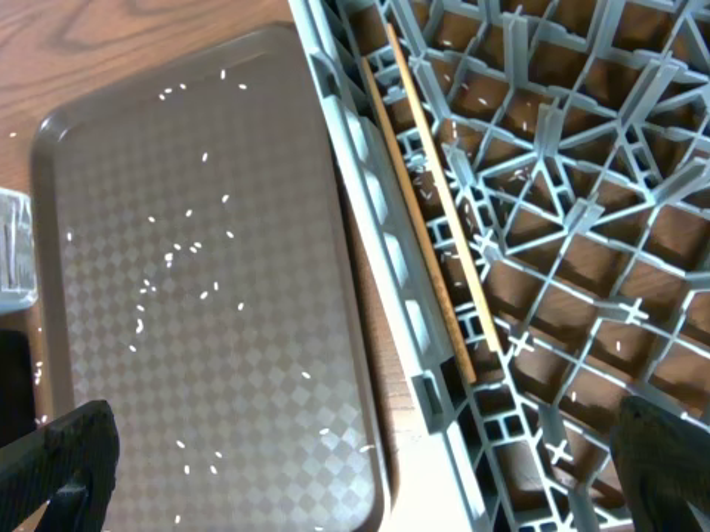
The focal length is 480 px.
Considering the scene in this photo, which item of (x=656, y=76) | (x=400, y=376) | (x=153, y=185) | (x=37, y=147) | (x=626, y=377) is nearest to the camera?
(x=656, y=76)

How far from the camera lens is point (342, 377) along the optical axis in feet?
1.168

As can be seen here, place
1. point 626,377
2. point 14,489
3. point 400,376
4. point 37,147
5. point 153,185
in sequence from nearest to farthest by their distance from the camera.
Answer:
1. point 14,489
2. point 626,377
3. point 400,376
4. point 153,185
5. point 37,147

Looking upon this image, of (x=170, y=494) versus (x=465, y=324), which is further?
(x=170, y=494)

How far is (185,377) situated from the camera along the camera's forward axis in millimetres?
401

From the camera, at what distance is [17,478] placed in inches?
2.61

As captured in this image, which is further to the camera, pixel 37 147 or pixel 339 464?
pixel 37 147

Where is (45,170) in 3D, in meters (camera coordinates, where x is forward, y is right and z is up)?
(0.464, -0.296, 0.091)

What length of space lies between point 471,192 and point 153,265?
0.903ft

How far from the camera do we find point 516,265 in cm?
30.6

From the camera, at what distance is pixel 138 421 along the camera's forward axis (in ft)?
1.358

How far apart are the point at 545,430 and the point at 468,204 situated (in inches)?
5.97

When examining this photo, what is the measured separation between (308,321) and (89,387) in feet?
0.731

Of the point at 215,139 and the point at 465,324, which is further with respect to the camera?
the point at 215,139

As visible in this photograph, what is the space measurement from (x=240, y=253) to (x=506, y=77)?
0.779ft

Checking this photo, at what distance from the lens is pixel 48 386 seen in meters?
0.451

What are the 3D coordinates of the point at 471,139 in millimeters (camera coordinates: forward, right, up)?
(332, 81, 88)

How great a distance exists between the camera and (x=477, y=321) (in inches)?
12.45

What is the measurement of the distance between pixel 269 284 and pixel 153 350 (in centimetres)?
12.4

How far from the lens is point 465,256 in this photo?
0.310 meters

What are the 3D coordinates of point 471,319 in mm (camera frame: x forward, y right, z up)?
(314, 77, -35)

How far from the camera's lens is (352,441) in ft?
1.150
